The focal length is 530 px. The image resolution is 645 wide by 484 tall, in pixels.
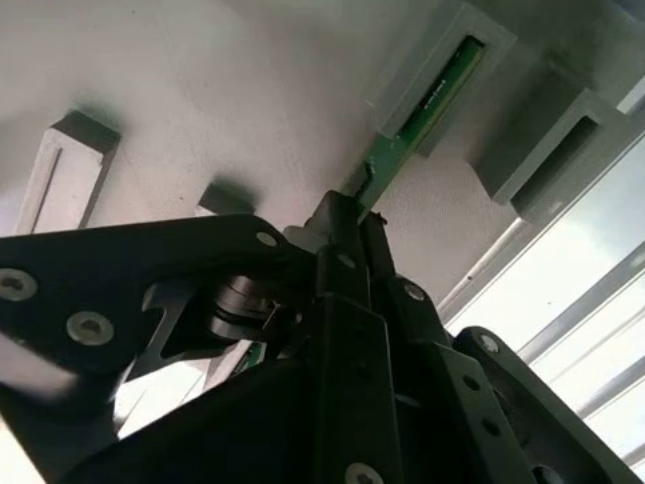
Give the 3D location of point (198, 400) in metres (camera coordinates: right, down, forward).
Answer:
(-0.018, 0.023, 0.076)

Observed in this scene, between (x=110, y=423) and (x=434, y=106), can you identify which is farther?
(x=434, y=106)

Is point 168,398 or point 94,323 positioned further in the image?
point 168,398

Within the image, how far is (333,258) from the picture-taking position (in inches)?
4.88

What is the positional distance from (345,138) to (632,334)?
13.5 cm

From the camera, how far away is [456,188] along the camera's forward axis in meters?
0.164

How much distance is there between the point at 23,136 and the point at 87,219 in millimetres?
31

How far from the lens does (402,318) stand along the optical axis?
11.8 centimetres

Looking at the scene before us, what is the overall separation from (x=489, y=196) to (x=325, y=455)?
0.104m

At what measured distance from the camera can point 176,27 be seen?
144 mm

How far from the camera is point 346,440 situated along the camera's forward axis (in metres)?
0.070

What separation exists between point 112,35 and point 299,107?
55mm

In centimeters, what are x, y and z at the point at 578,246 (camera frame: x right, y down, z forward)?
(8.8, 0.1, 18.2)

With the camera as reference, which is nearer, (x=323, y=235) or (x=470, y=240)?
(x=323, y=235)

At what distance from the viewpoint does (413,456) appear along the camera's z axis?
0.083 m

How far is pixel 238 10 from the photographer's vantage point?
0.142 m

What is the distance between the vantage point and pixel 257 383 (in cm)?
8.2
